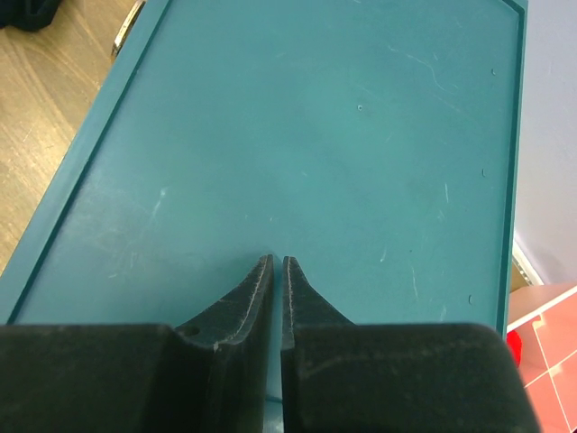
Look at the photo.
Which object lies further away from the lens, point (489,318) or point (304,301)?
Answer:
Point (489,318) is further.
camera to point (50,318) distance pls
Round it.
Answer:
It's 12 cm away.
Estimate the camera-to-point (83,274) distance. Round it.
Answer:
Roughly 13 cm from the viewpoint.
